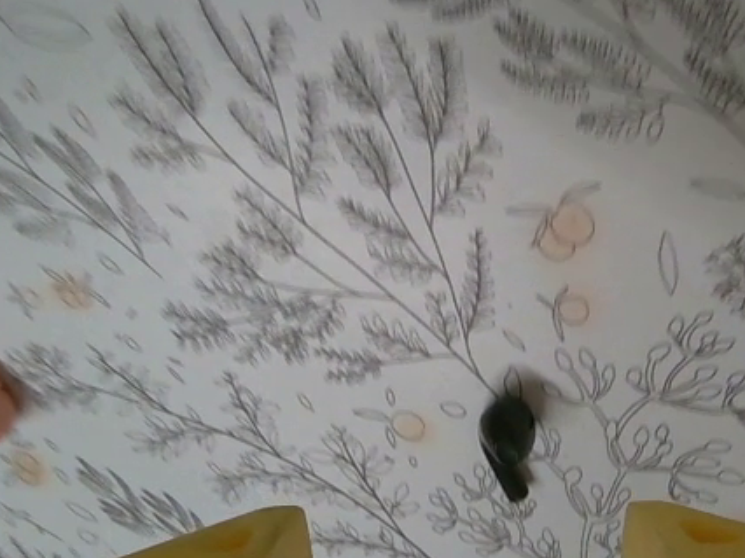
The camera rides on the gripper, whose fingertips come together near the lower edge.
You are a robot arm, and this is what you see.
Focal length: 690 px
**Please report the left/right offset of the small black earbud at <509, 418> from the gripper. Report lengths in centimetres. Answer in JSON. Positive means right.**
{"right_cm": 1.1}

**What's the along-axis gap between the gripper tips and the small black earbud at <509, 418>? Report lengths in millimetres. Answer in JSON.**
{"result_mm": 62}

